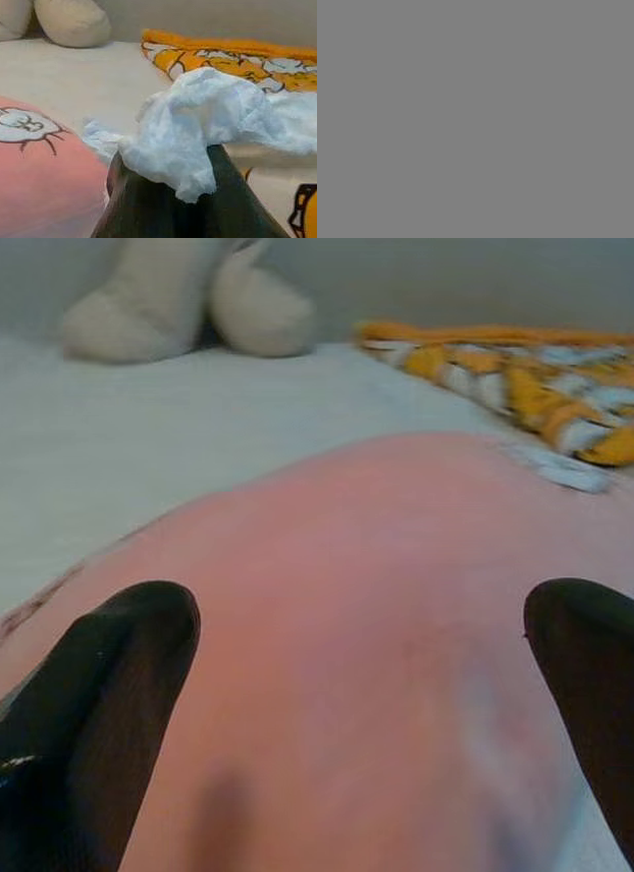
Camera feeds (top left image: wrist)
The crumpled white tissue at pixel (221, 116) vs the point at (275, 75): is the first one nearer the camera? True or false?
true

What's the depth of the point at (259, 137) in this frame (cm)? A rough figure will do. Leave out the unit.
9

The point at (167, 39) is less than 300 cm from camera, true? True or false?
true

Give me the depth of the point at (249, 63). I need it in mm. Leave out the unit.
1035

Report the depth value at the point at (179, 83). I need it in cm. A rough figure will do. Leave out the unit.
8

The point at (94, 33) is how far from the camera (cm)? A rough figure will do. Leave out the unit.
106

